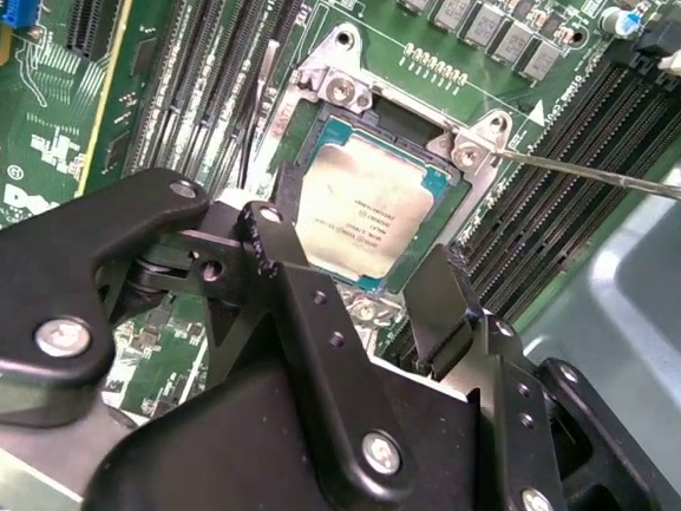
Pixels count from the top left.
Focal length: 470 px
The depth of pixel (400, 316) is 7 inches.
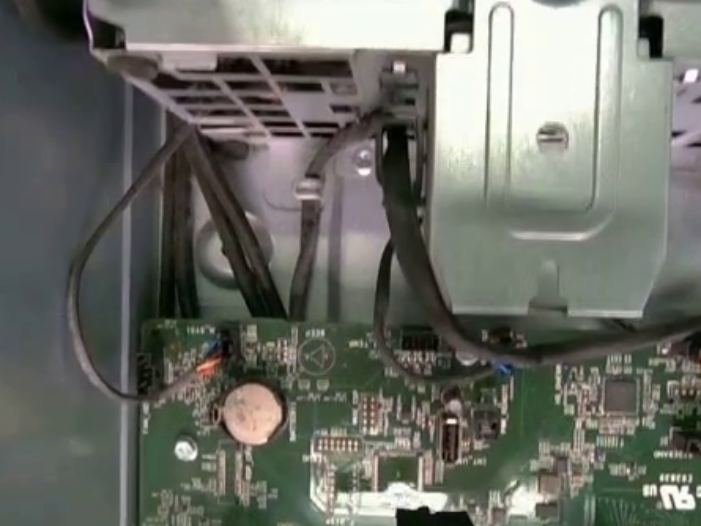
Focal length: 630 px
The depth of pixel (52, 180) is 7 inches.
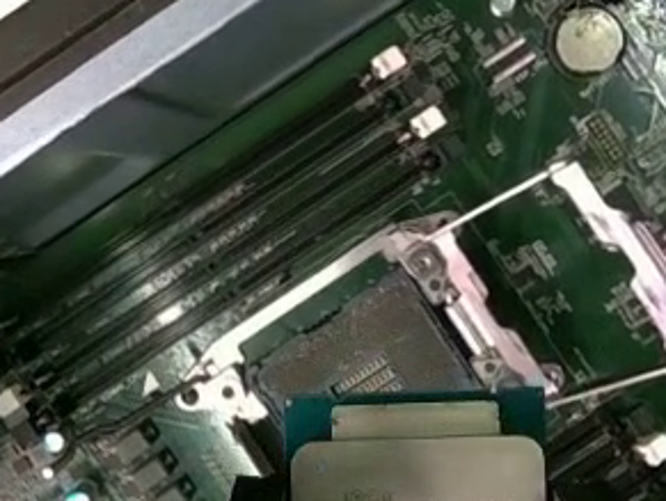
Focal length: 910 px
The depth of pixel (195, 195) is 11 inches.
